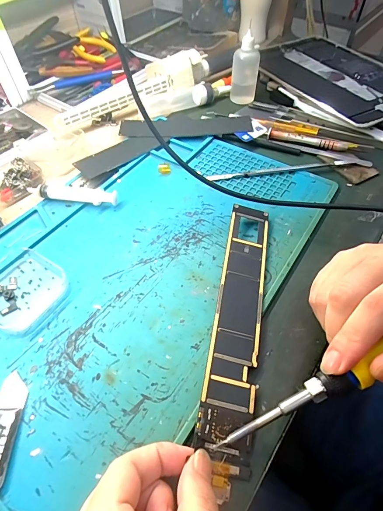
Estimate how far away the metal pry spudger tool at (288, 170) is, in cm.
34.9
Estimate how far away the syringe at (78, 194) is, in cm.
32.4
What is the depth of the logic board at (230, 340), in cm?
24.2
